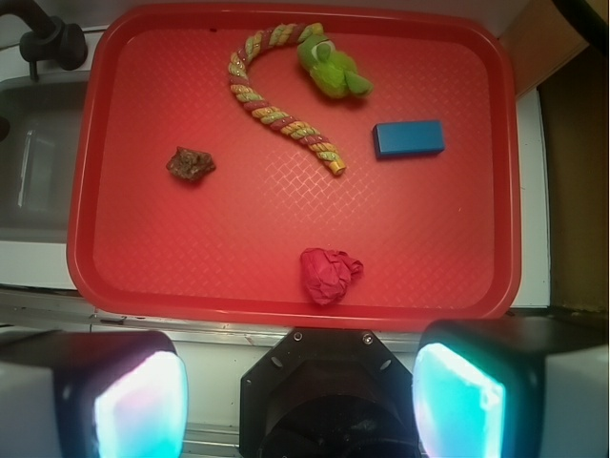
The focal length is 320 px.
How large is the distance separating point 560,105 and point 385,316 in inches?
10.38

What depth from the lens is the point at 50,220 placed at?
30.2 centimetres

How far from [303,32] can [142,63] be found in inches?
6.50

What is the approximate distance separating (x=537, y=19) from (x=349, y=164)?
21.6 centimetres

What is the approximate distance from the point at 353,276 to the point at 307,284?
0.159 feet

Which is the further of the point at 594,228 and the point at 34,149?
the point at 34,149

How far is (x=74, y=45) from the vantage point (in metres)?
0.296

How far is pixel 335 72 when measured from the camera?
271 mm

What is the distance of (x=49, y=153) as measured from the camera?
306mm

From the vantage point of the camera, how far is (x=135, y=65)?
0.308m

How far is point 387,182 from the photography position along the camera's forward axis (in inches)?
11.52

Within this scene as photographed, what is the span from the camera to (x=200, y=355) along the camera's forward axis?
0.286 metres

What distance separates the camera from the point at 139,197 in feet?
0.974

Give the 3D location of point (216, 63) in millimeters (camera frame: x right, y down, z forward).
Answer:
(-73, -169, 307)

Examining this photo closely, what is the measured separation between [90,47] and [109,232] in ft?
0.669

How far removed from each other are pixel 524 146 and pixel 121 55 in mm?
419

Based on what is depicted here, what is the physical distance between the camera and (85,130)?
29.0 centimetres

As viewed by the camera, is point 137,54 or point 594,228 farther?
point 137,54

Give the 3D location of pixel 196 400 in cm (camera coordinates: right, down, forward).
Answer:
(-8.5, 15.3, 28.2)

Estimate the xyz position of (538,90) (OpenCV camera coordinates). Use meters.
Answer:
(0.259, -0.149, 0.301)
